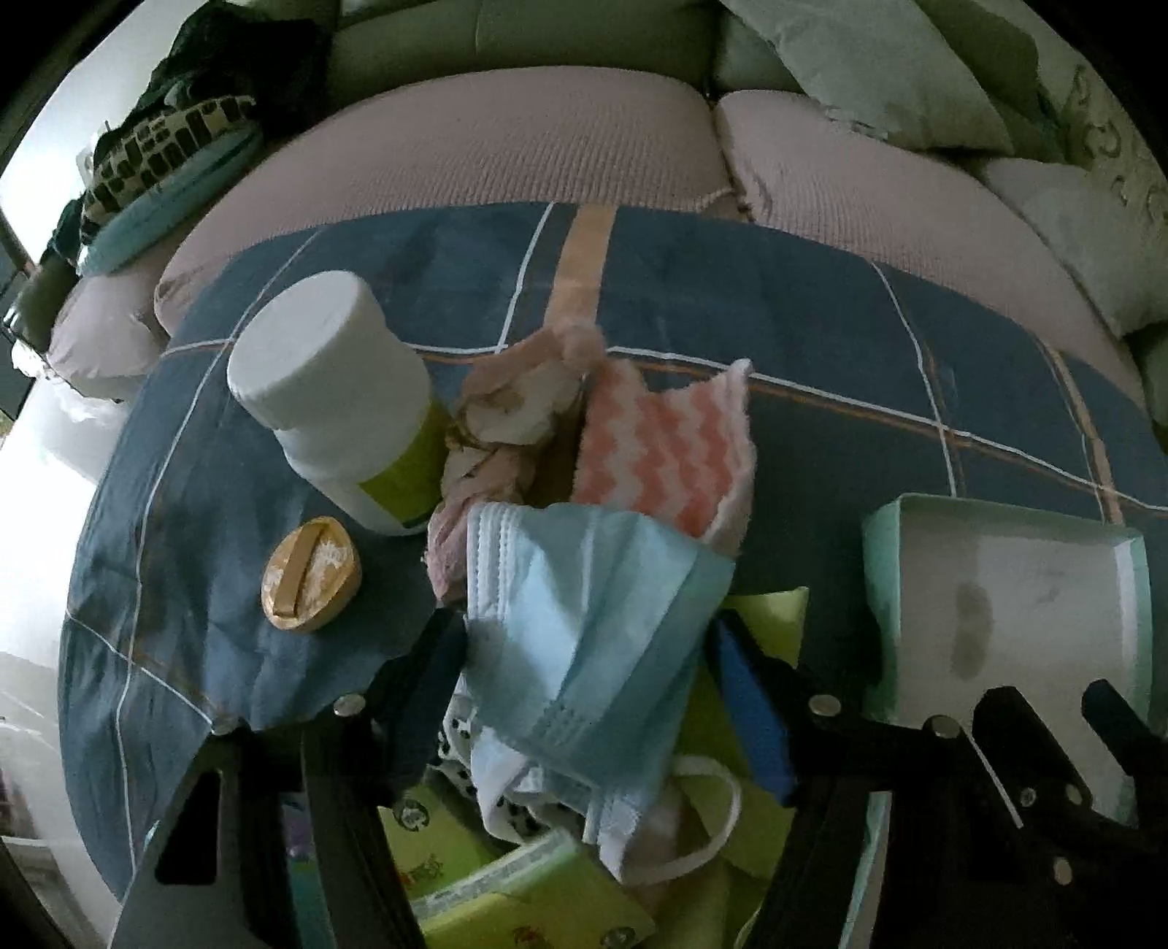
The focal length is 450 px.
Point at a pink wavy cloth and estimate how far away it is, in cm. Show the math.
Location: (671, 456)
Opposite edges: (583, 431), (755, 461)
Span in the image = sqrt((755 - 583)**2 + (461 - 431)**2) = 175 px
Physical span ~ 6.0 cm
Depth = focal length * physical span / span in the image = 450 * 6.0 / 175 = 15.4 cm
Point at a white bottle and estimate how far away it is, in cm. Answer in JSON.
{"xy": [318, 367], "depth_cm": 9.5}
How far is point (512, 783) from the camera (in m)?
0.09
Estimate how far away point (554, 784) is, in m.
0.09
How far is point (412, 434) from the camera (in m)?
0.14
